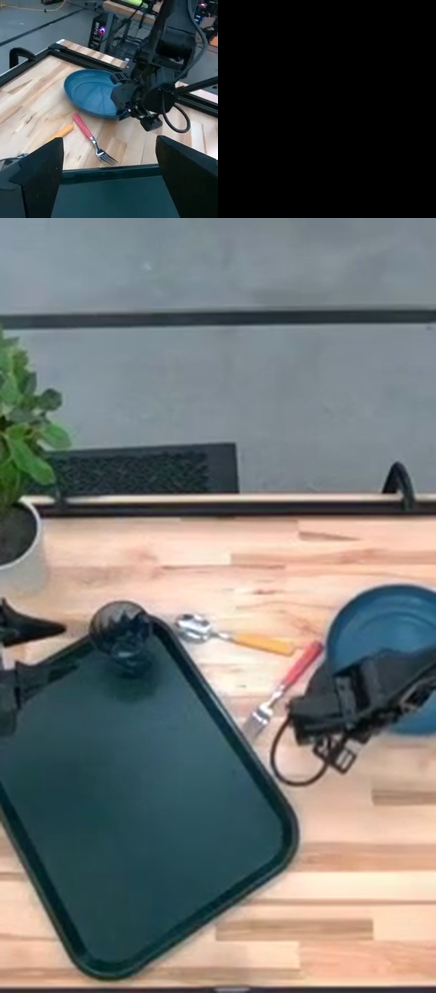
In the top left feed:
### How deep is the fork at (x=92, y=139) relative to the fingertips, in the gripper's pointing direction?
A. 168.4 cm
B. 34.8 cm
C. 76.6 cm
B

